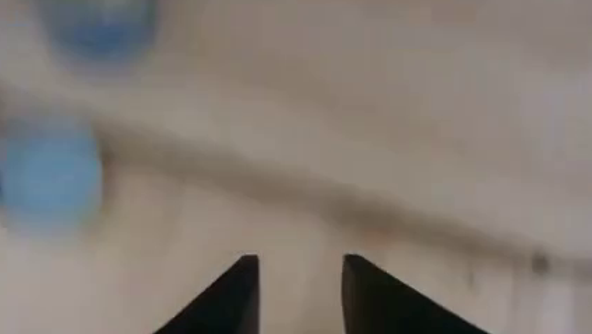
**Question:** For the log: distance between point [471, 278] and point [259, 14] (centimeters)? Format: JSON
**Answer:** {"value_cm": 22.8}

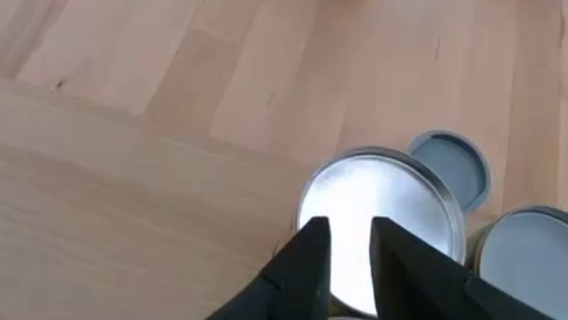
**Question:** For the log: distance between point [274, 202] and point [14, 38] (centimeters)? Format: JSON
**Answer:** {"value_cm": 23.5}

